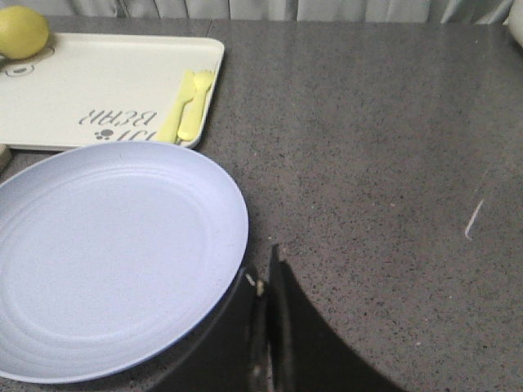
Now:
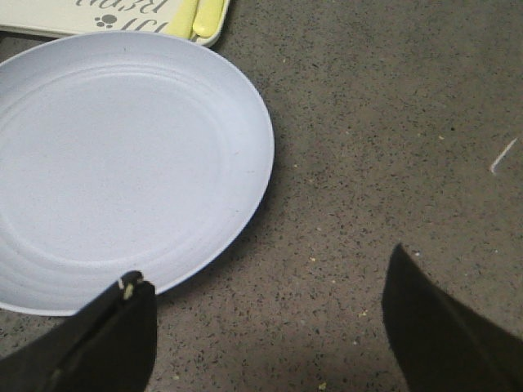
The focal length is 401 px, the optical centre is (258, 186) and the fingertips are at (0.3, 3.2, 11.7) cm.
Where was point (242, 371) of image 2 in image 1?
out of view
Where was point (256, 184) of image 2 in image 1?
[235, 255]
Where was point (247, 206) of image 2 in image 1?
[227, 275]
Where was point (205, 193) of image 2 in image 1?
[191, 267]
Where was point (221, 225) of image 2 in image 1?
[206, 294]
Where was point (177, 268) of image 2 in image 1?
[169, 334]
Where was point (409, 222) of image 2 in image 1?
[371, 278]
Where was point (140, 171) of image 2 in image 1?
[135, 253]
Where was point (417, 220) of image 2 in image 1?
[379, 276]
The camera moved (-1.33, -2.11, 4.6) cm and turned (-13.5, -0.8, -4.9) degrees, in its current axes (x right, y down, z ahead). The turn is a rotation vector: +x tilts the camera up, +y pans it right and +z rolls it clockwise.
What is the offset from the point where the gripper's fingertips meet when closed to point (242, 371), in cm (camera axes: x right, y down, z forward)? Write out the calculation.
In image 1: out of view, so can't triangulate
Depth by eye: about 22.1 cm
Right of the camera = (x - centre x) * depth / focal length = (242 - 258) * 22.1 / 401 = -0.9 cm
Down from the camera = (y - centre y) * depth / focal length = (371 - 186) * 22.1 / 401 = 10.2 cm
From the fingertips = (right, down, depth) - fingertips = (-0.9, 10.2, 22.1) - (0.3, 3.2, 11.7) = (-1.2, 7.0, 10.4) cm
Is that point where the fingertips would close? no
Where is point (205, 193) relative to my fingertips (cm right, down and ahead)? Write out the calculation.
In image 1: (191, 267)
Lens distortion: small
With the camera's turn undone = (191, 267) rotated by (13.5, 0.8, 4.9) degrees = (195, 166)
Shift in y = 166 - 193 = -27 px
Pixels from centre = 166 - 186 = -20 px
Depth = (focal length * move down - pixels from centre * move ahead) / shift = (401 * (-2.11) - (-20) * 4.6) / (-27) = (-846.11 - (-92)) / (-27) = -754.11 / (-27) = 27.9 cm
Right of the camera = (x - centre x) * depth / focal length = (205 - 258) * 27.9 / 401 = -3.7 cm
Down from the camera = (y - centre y) * depth / focal length = (193 - 186) * 27.9 / 401 = 0.5 cm
From the fingertips = (right, down, depth) - fingertips = (-3.7, 0.5, 27.9) - (0.3, 3.2, 11.7) = (-4.0, -2.7, 16.2) cm
Is that point where the fingertips would close? no
